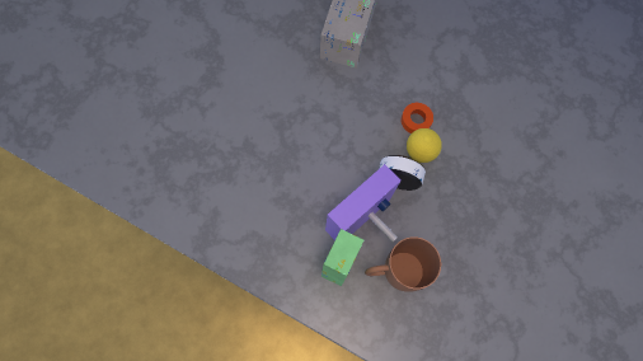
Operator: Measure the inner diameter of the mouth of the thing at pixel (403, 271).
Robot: 8.2 centimetres.
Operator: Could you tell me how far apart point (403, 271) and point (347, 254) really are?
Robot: 17.8 centimetres.
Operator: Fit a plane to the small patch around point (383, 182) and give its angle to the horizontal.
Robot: 0 deg.
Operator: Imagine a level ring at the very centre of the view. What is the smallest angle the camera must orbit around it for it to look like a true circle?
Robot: 19 deg.
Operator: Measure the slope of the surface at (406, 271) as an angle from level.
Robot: 0 deg.
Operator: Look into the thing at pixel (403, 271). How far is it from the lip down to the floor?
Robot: 9.5 centimetres.
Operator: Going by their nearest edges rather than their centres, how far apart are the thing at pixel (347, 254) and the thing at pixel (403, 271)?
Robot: 2.5 centimetres.
